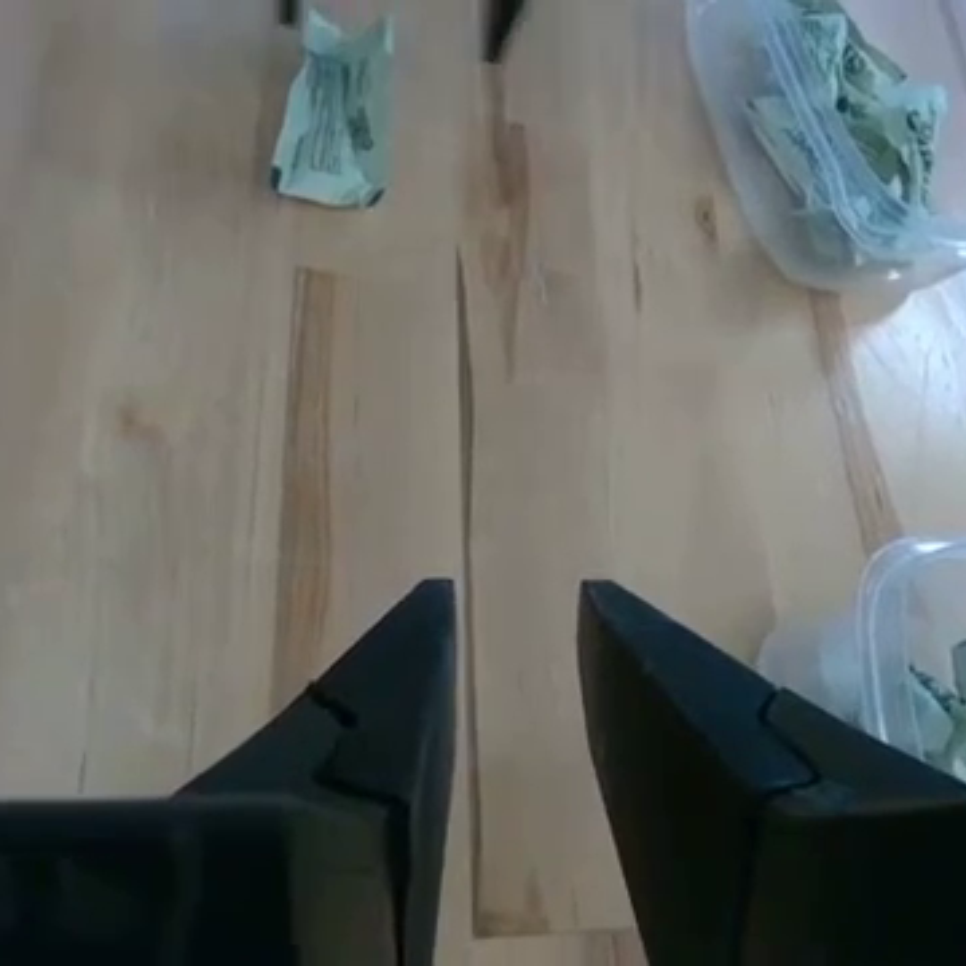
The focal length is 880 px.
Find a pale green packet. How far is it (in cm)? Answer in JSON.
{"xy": [336, 130], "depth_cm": 23.8}
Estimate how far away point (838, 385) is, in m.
0.268
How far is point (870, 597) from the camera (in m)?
0.181
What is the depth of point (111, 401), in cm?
19.4
